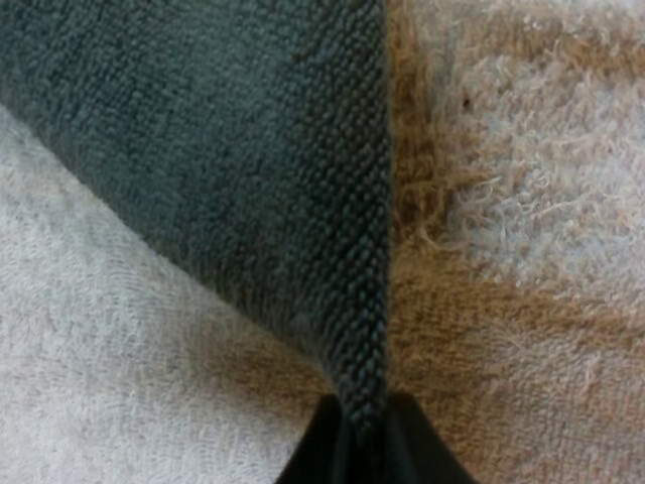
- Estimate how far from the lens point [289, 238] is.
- I'd estimate 12.2 centimetres.
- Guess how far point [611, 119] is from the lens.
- Roughly 13.9 centimetres from the viewpoint.
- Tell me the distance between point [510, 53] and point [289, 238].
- Best guess: 6.4 centimetres.
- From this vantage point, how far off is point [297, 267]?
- Roughly 12.1 centimetres.
